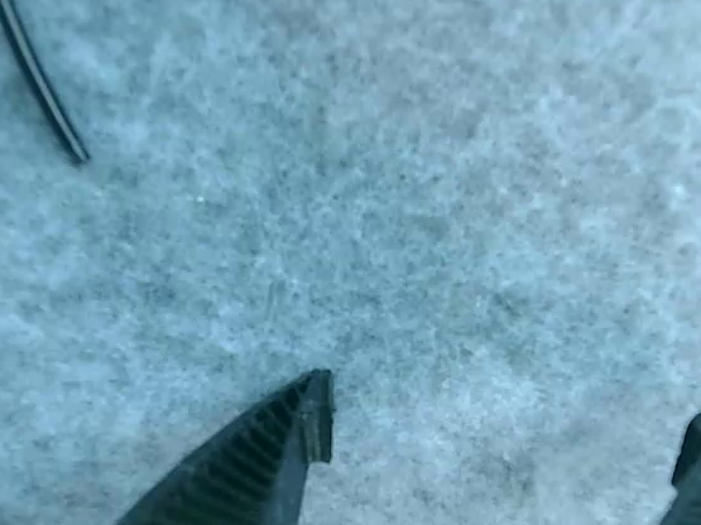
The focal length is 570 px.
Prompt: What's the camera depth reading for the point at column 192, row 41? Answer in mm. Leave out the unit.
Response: 105

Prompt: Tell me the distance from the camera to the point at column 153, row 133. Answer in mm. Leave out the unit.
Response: 108

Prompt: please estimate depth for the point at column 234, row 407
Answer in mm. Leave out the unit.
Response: 118

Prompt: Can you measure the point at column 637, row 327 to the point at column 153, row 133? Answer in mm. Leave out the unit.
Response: 104

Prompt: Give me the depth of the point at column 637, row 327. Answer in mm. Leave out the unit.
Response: 117

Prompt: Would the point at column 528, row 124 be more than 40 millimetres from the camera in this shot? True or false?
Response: True.

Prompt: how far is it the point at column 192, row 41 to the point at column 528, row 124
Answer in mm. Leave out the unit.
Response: 64

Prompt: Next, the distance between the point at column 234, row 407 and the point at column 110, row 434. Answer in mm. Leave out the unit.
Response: 26

